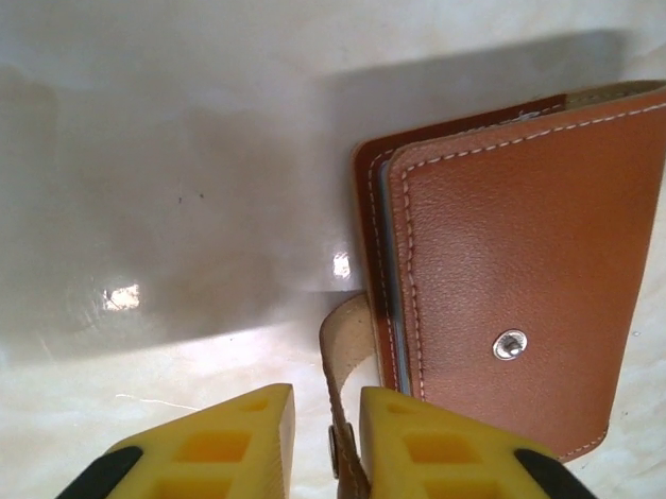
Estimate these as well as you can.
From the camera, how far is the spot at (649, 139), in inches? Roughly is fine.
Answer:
4
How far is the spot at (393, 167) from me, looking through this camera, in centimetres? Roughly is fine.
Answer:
8
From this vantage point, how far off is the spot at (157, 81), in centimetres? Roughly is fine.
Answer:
8
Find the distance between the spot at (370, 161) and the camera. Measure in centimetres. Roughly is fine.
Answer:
9
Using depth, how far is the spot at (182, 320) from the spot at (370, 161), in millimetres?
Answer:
60
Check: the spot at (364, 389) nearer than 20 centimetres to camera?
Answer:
yes
